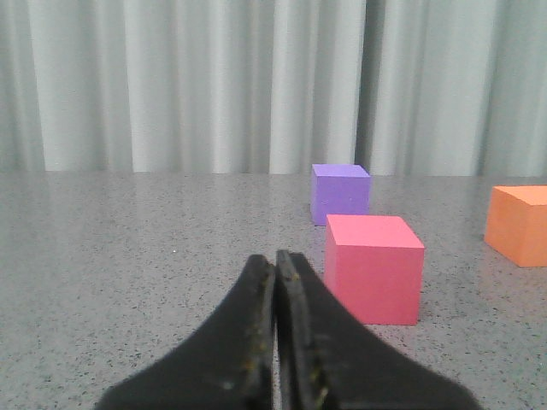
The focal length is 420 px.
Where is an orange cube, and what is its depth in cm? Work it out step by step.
Location: (519, 224)
Opposite edges: (515, 186), (515, 264)
Apparent span = 264 − 186 = 78 px
True span ≈ 7.6 cm
Distance = focal length × true span ÷ apparent span = 420 × 7.6 ÷ 78 = 40.9 cm
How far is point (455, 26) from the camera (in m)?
0.676
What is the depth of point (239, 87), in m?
0.690
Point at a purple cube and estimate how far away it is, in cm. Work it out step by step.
Location: (341, 193)
Opposite edges: (311, 195), (369, 195)
Apparent span = 369 − 311 = 58 px
True span ≈ 6.5 cm
Distance = focal length × true span ÷ apparent span = 420 × 6.5 ÷ 58 = 47.1 cm
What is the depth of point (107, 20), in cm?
66.6
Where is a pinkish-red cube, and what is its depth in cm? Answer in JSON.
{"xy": [373, 267], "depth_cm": 28.6}
